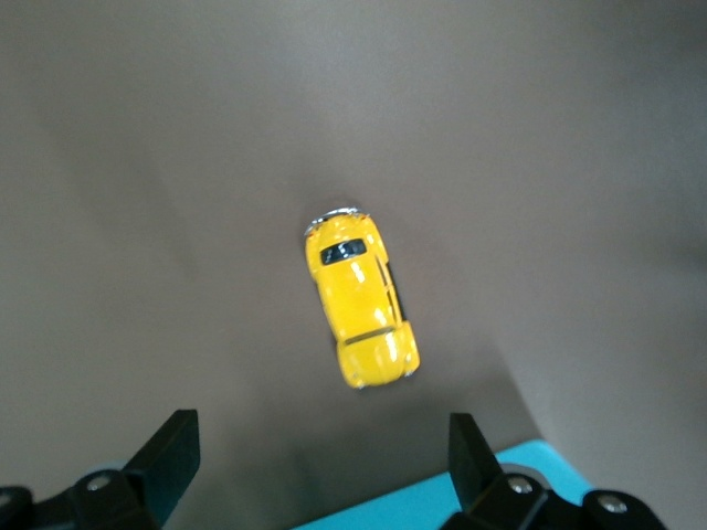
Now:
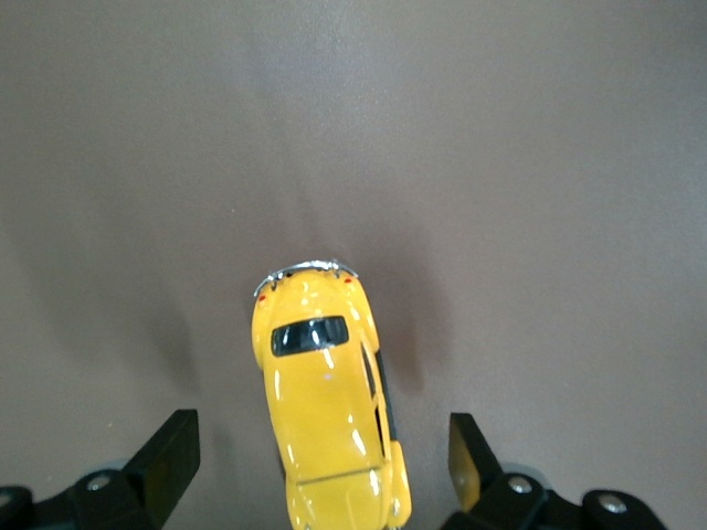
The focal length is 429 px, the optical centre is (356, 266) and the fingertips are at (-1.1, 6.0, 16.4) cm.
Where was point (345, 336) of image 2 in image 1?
[364, 249]
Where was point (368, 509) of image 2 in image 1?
[391, 359]
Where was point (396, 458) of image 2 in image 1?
[406, 329]
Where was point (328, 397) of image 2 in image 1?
[357, 287]
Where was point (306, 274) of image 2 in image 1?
[336, 217]
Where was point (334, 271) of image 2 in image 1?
[354, 213]
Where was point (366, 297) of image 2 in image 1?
[376, 228]
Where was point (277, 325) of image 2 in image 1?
[322, 248]
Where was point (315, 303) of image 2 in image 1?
[343, 232]
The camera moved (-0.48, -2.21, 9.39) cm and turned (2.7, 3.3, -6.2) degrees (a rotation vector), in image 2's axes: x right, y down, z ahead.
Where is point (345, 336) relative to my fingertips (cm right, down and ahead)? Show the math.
In image 1: (364, 249)
Lens distortion: small
Without the rotation = (364, 249) rotated by (-2.7, -3.3, 6.2) degrees = (340, 269)
Disparity in y = 269 - 336 = -67 px
Pixels from centre = 269 - 266 = 3 px
Depth = (focal length * move down - pixels from centre * move ahead) / disparity = (429 * (-2.21) - 3 * 9.39) / (-67) = (-948.09 - 28.17) / (-67) = -976.26 / (-67) = 14.6 cm
Right of the camera = (x - centre x) * depth / focal length = (345 - 356) * 14.6 / 429 = -0.4 cm
Down from the camera = (y - centre y) * depth / focal length = (336 - 266) * 14.6 / 429 = 2.4 cm
From the fingertips = (right, down, depth) - fingertips = (-0.4, 2.4, 14.6) - (-1.1, 6.0, 16.4) = (0.7, -3.6, -1.8) cm
Would the fingertips close on that exact spot? no
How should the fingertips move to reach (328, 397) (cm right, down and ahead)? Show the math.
In image 1: (357, 287)
Lens distortion: small
Without the rotation = (357, 287) rotated by (-2.7, -3.3, 6.2) degrees = (329, 306)
Disparity in y = 306 - 397 = -91 px
Pixels from centre = 306 - 266 = 40 px
Depth = (focal length * move down - pixels from centre * move ahead) / disparity = (429 * (-2.21) - 40 * 9.39) / (-91) = (-948.09 - 375.6) / (-91) = -1323.69 / (-91) = 14.5 cm
Right of the camera = (x - centre x) * depth / focal length = (328 - 356) * 14.5 / 429 = -0.9 cm
Down from the camera = (y - centre y) * depth / focal length = (397 - 266) * 14.5 / 429 = 4.4 cm
From the fingertips = (right, down, depth) - fingertips = (-0.9, 4.4, 14.5) - (-1.1, 6.0, 16.4) = (0.2, -1.6, -1.9) cm
Would the fingertips close on that exact spot? maybe
